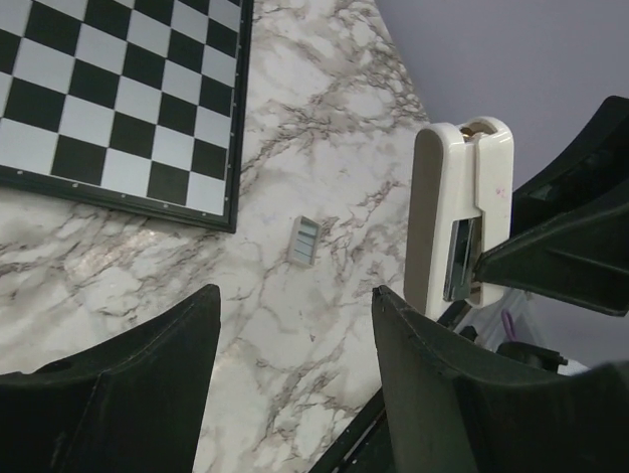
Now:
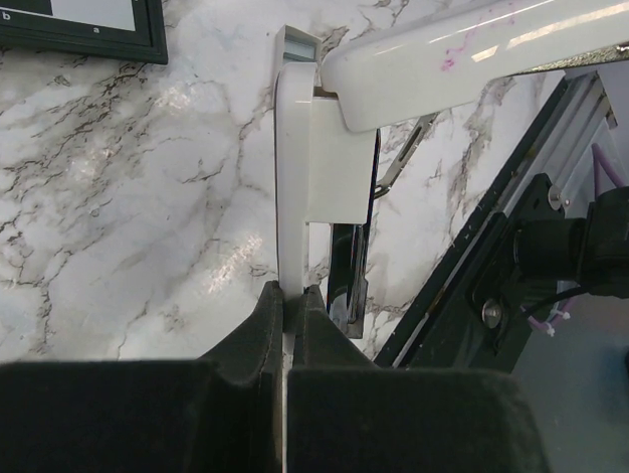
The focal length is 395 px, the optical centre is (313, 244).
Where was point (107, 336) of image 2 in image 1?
hidden
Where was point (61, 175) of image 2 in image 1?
[164, 286]
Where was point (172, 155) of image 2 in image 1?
[224, 283]
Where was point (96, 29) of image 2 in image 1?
[204, 214]
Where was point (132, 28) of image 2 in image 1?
[221, 214]
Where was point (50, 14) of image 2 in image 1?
[184, 205]
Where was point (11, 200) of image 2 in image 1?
[136, 297]
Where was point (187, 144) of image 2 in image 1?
[234, 277]
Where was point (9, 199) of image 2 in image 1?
[135, 296]
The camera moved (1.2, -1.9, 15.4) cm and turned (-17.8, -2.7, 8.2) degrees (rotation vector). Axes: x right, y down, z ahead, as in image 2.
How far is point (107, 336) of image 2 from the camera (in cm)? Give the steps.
Same point in image 1: hidden, so can't triangulate
Depth ≈ 21.2 cm
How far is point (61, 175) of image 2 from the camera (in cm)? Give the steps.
Same point in image 1: (164, 286)
Lens distortion: small
Corrected for the turn = (164, 286) rotated by (17.8, 2.7, -8.2) degrees = (183, 182)
Parallax in x = 183 - 61 = 122 px
Pixels from centre = 183 - 313 = -130 px
Depth = (focal length · move right - pixels from centre · move ahead) / parallax = (395 · 1.2 - (-130) · 15.4) / 122 = (474 - (-2002)) / 122 = 2476 / 122 = 20.3 cm
